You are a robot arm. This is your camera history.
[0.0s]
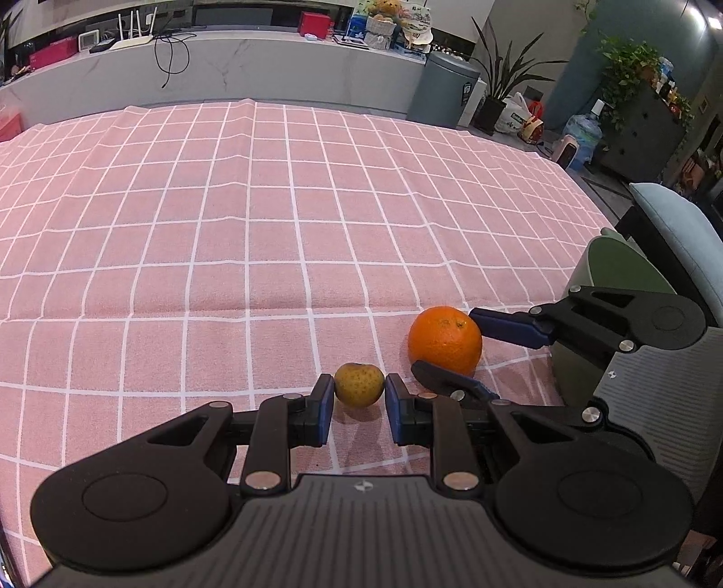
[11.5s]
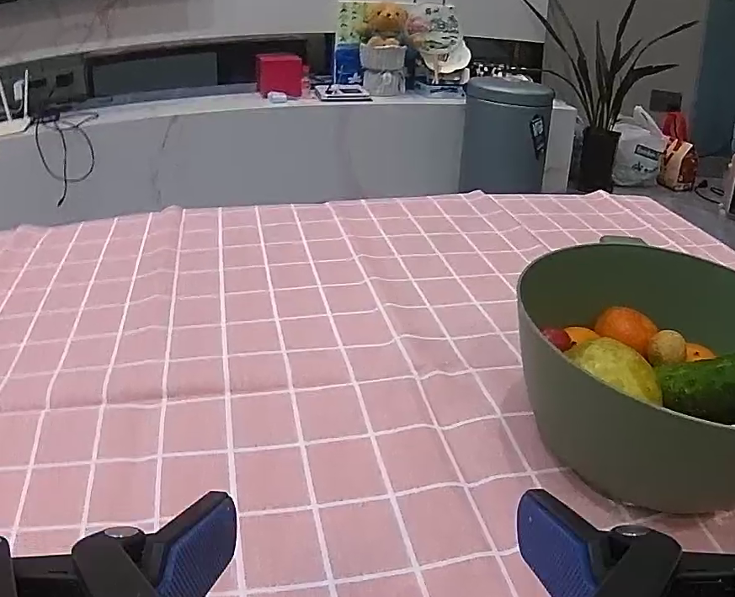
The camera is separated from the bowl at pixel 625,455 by 26.0 cm.
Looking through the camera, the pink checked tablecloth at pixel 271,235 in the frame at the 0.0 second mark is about 23.9 cm away.
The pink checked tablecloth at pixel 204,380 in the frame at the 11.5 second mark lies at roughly 37.9 cm from the camera.
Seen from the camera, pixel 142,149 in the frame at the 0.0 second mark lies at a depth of 27.1 cm.
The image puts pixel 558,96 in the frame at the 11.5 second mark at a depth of 211.9 cm.
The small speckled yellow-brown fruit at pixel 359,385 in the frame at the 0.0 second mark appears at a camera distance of 15.0 cm.
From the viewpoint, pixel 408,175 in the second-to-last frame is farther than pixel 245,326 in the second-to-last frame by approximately 14.8 cm.
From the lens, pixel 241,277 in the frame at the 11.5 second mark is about 51.0 cm away.
